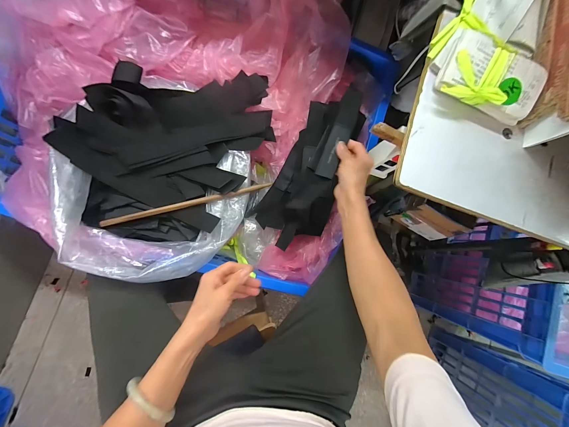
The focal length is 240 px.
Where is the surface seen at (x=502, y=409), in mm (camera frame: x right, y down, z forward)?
(614, 550, 689)

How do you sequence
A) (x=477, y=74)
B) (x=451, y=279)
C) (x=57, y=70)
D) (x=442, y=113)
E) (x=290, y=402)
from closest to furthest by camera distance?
(x=477, y=74) < (x=442, y=113) < (x=290, y=402) < (x=57, y=70) < (x=451, y=279)

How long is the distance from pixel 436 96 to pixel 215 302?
39.3 cm

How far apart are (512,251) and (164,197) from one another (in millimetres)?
812

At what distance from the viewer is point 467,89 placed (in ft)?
0.931

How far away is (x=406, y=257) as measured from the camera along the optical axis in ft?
3.313

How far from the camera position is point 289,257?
0.602 m

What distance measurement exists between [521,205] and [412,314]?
195mm

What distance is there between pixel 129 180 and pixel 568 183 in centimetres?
71.4

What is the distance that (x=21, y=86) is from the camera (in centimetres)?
52.6

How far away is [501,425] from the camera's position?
0.676m

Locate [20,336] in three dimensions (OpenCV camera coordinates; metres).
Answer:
(-0.857, 0.399, 0.796)

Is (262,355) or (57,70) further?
(57,70)

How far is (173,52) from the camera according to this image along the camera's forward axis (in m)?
0.561

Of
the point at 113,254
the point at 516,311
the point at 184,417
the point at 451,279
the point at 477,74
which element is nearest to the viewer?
the point at 477,74

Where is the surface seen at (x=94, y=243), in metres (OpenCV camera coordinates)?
(-0.356, 0.056, 0.458)

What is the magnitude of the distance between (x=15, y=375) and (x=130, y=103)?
3.247 feet

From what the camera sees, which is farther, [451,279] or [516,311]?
[451,279]

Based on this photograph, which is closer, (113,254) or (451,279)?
(113,254)

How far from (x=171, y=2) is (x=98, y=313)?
64.0cm

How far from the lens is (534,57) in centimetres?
31.5

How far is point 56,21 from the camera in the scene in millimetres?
499

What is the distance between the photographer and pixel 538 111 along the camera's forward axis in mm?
295
